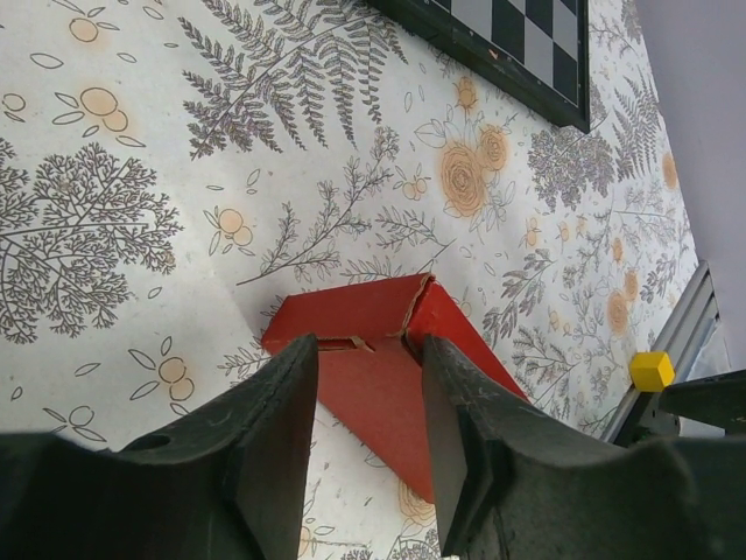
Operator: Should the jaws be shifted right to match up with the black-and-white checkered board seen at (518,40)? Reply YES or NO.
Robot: YES
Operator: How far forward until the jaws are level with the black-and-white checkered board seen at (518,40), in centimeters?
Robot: around 23.7 cm
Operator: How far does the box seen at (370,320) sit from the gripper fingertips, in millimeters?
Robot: around 13 mm
